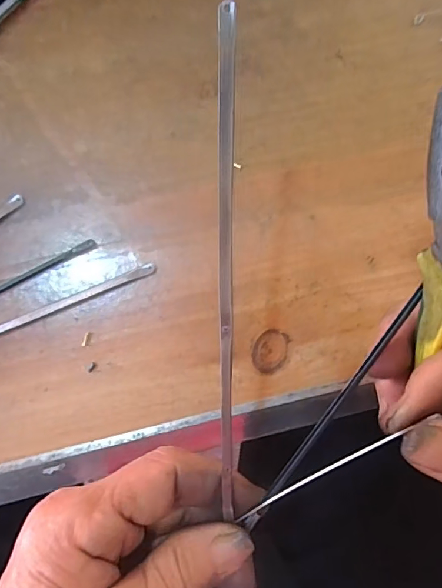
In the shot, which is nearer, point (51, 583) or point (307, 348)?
point (51, 583)

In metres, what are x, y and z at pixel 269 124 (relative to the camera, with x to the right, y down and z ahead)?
(0.023, -0.081, 0.216)

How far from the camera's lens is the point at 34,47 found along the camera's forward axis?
217 mm

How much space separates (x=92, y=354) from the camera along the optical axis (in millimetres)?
209

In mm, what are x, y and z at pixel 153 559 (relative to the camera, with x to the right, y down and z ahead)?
(-24, 95, 159)

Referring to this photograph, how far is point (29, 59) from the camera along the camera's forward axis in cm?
21.6

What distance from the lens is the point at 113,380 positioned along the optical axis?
0.687 feet

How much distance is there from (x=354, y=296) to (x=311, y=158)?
0.226 feet

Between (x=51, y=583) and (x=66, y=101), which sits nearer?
(x=51, y=583)

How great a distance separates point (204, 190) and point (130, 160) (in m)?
0.04

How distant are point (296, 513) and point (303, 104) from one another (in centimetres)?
25.0

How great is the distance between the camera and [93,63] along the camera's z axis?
21.6 cm

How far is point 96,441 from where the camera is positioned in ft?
0.68

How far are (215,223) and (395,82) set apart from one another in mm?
110

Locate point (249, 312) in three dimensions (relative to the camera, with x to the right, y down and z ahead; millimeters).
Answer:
(14, 9, 212)

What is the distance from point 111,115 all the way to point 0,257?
8.5 cm

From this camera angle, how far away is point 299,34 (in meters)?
0.22

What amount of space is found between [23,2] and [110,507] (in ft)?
0.74

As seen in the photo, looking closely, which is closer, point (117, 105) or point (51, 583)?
point (51, 583)

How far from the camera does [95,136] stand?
214 millimetres

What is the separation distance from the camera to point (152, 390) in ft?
0.68
